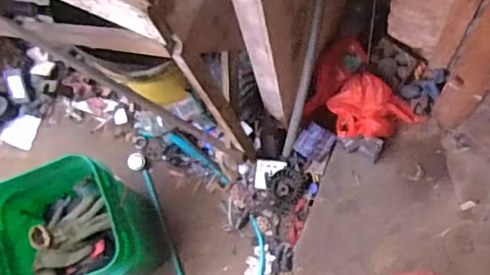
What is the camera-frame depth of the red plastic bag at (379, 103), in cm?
139.6
